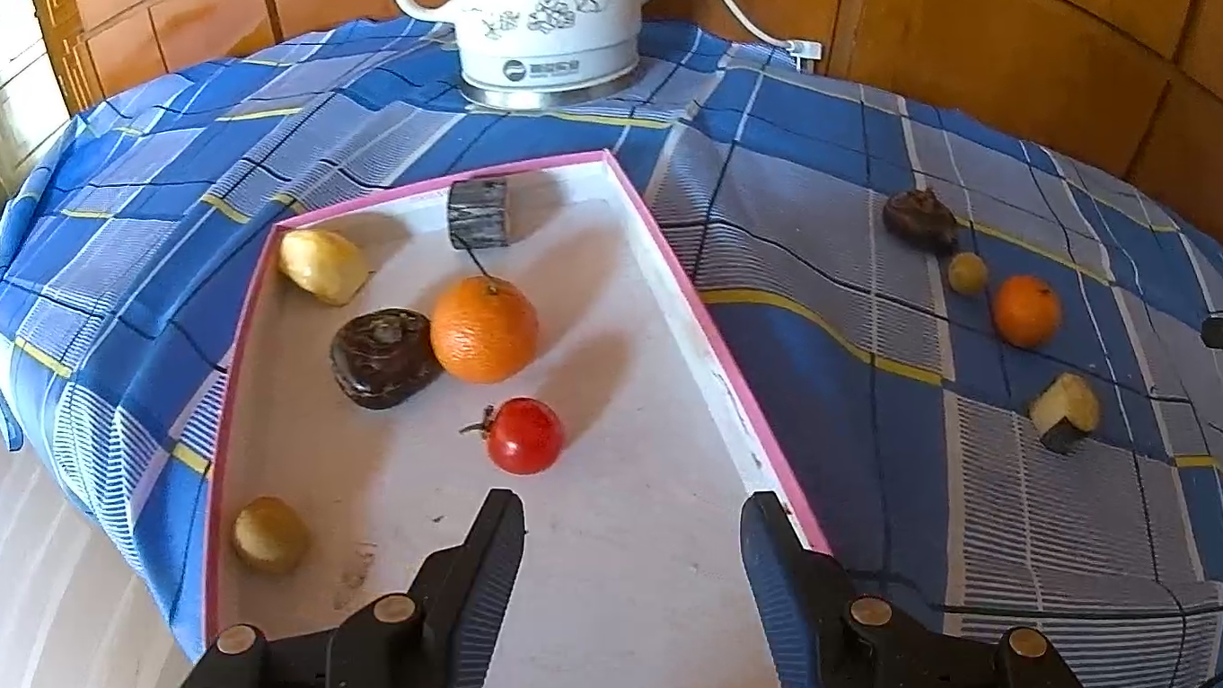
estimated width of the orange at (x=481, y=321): 4.0 cm
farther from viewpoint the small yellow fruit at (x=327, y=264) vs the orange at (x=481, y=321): the small yellow fruit
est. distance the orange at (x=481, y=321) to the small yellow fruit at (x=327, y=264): 10.3 cm
